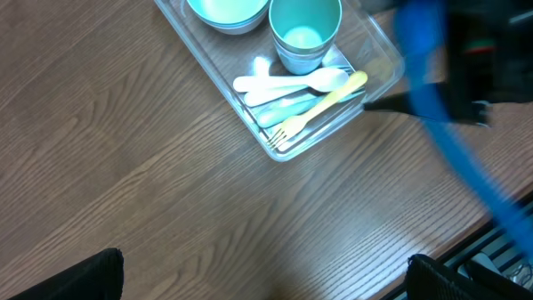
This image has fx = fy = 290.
State the lateral offset of the white spoon near (x=325, y=79) with respect to the gripper tips. [cm] Format: JSON Use signs: + is right.
Answer: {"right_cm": 8.1}
Vertically, in the gripper's view, how far is the container near (x=232, y=56) from the jaws' center line in cm? Format: JSON Positive means up.
Answer: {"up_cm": 2.3}
What 3D move, in the hand's own frame, puts the fingertips on the small teal cup in cm? Format: JSON Count right and up and forward as positive.
Answer: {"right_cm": 4.9, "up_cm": 7.1, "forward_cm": 32.9}
How far should you strafe to line up with the container near (x=232, y=56) in cm? Format: JSON Count right as positive.
Answer: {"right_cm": -5.0}
From the wrist camera view, how far is the cream fork from the fingertips in cm? Format: JSON
Answer: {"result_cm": 33.4}
Compute the distance along the gripper's forward axis from the finger tips to the white spoon near (x=325, y=79). [cm] Format: JSON
Answer: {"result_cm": 33.5}
From the camera, how far is the container near (x=232, y=56) in cm? Format: JSON
Answer: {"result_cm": 42.8}
